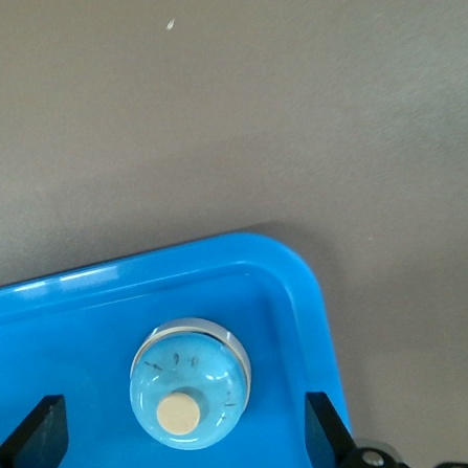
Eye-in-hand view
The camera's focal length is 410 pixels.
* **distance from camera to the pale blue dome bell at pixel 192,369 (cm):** 18.8
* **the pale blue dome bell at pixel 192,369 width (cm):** 5.8
